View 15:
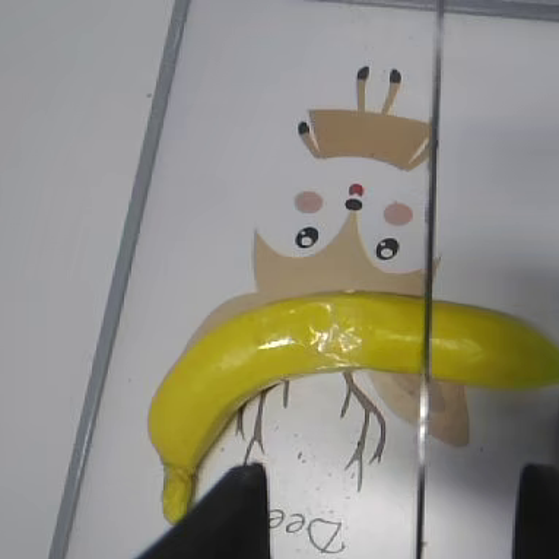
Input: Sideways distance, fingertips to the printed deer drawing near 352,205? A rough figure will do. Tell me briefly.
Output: Something like 15 millimetres left.
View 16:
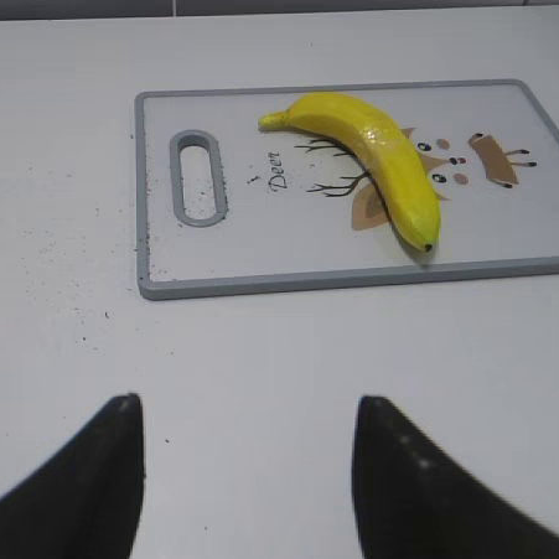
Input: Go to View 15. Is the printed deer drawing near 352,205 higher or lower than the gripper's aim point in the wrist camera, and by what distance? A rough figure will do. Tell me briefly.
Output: Roughly 12 millimetres up.
